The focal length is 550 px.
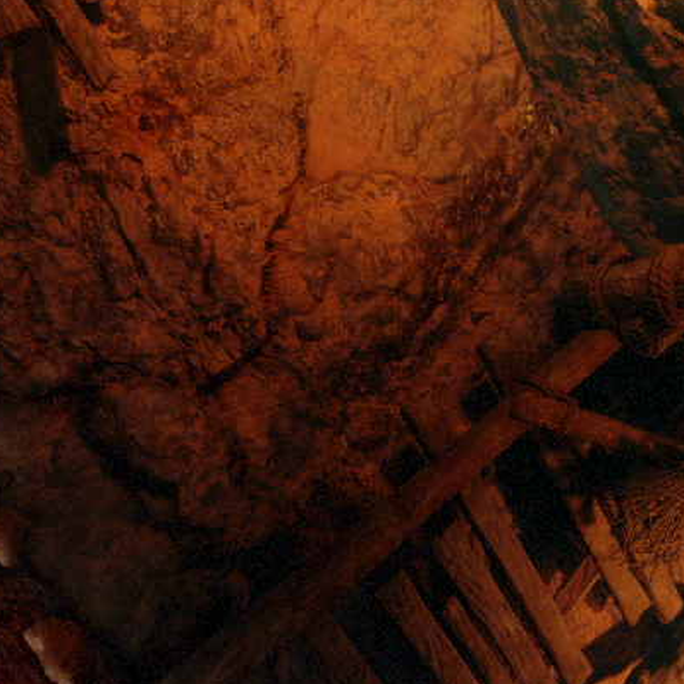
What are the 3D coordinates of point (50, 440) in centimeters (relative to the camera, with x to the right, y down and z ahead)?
(-166, 57, 308)

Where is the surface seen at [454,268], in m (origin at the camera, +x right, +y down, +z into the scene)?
(0.83, -0.53, 4.10)

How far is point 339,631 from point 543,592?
1.60 metres

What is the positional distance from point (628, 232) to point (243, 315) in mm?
3101

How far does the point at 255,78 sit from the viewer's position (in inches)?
141

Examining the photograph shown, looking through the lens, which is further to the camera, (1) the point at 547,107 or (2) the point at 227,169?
(1) the point at 547,107

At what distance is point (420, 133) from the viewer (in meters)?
4.08

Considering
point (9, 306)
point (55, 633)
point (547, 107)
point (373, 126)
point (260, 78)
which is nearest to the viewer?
point (55, 633)

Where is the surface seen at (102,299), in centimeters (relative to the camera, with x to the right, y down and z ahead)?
(-147, -25, 336)

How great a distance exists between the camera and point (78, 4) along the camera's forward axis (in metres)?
2.94

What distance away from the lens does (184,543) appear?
333 centimetres

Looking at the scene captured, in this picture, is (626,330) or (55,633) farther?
(626,330)

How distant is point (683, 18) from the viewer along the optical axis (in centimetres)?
314

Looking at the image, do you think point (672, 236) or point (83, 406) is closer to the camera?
point (83, 406)

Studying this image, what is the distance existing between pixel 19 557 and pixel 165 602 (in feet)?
3.22

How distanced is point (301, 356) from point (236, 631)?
1678mm

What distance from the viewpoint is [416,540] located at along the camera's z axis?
4006 mm

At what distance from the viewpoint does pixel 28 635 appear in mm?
2054

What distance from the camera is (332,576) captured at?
3.15 m

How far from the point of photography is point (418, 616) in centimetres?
358

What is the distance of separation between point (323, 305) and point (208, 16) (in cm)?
185

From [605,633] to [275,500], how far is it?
3.12 meters

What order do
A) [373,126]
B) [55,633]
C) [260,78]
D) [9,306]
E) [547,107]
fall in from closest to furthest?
[55,633]
[9,306]
[260,78]
[373,126]
[547,107]
